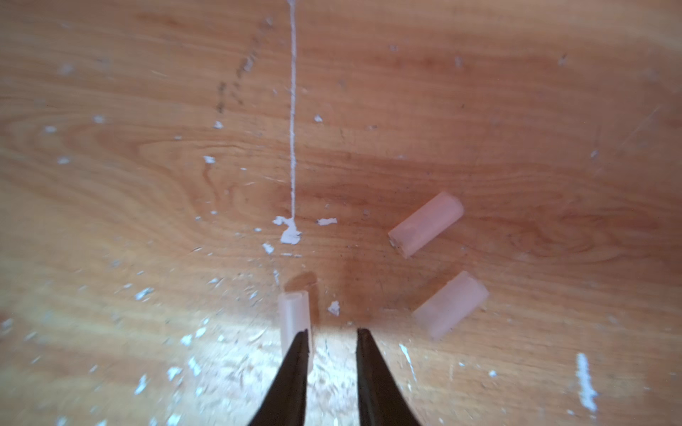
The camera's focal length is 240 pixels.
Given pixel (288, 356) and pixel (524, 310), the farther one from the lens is pixel (524, 310).
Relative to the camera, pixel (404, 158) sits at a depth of 13.1 centimetres.
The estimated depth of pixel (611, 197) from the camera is 13.1 centimetres.
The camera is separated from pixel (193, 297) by 12.8 centimetres.
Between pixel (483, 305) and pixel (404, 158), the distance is 8.6 centimetres.
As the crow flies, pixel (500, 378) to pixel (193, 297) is 16.9 centimetres.
